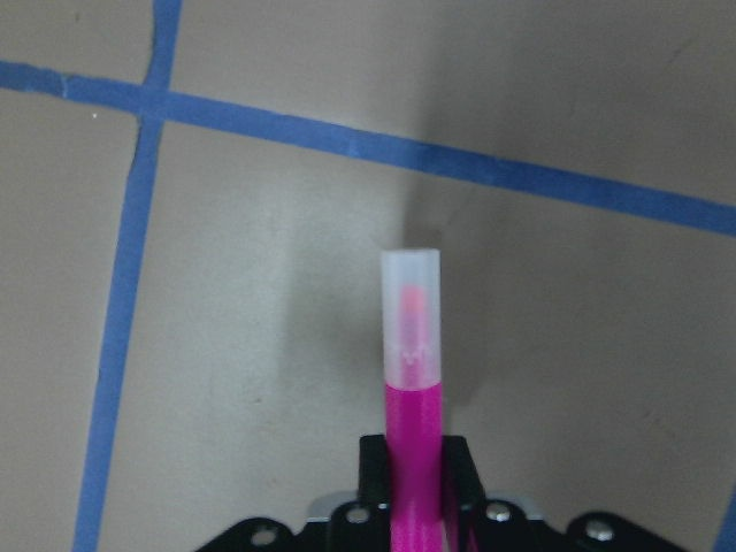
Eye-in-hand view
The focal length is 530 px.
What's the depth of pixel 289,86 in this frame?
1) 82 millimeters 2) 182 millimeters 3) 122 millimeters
2)
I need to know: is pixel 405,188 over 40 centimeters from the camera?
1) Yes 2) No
2)
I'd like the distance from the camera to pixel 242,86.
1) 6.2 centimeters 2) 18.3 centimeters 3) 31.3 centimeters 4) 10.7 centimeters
2)
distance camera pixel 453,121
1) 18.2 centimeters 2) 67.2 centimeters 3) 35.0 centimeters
1)
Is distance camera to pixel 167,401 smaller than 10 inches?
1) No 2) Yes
2)
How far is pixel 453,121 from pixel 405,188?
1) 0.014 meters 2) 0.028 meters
2)
